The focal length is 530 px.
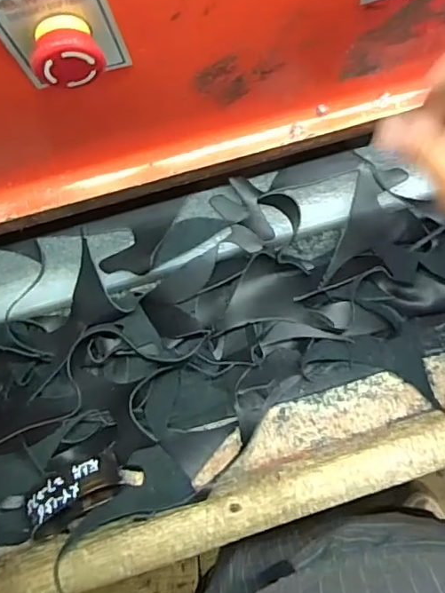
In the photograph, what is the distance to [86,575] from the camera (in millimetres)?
428

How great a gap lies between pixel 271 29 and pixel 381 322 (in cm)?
27.2

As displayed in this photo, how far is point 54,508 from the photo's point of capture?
0.436 metres

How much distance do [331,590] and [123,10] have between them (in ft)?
1.088

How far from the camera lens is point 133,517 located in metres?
0.451

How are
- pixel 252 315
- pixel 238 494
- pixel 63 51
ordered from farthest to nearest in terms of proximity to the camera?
pixel 252 315, pixel 238 494, pixel 63 51

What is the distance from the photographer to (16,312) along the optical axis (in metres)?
0.476

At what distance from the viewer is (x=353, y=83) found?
0.454m

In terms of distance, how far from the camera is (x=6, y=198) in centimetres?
45.1

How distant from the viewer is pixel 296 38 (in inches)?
13.80

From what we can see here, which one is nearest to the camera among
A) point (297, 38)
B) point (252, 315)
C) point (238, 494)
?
point (297, 38)

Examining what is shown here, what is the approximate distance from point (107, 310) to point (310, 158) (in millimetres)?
241

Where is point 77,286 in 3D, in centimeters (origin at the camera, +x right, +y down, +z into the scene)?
(-13.3, -1.0, 49.7)

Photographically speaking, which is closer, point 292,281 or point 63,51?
point 63,51

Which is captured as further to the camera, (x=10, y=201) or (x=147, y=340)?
(x=147, y=340)

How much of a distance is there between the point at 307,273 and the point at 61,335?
23.5 centimetres

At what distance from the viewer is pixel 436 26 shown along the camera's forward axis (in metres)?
0.369

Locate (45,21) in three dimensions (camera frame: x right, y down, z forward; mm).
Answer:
(-95, -149, 282)

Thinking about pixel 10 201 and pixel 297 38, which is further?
pixel 10 201

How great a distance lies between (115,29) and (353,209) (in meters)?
0.278

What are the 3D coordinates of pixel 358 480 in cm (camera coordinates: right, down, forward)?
(11.0, 14.7, 43.1)

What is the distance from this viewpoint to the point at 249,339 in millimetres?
495

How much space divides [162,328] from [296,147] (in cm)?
20.5
